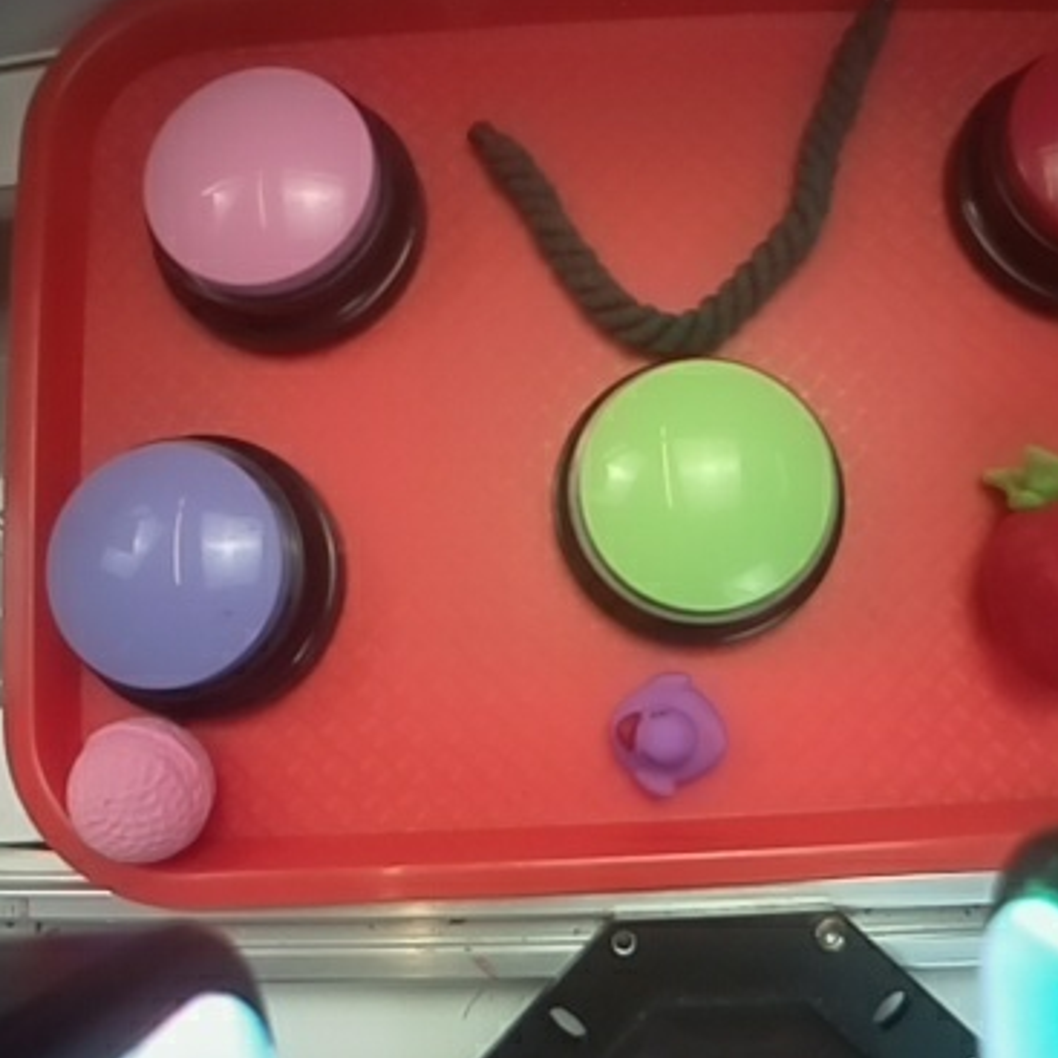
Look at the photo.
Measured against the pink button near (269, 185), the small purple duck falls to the right in the image.
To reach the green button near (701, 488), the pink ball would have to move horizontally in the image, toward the right.
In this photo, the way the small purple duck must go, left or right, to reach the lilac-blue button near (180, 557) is left.
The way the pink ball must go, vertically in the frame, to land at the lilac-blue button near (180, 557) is up.
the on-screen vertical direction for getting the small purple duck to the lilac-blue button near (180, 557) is up
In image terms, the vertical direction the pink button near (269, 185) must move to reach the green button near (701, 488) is down.
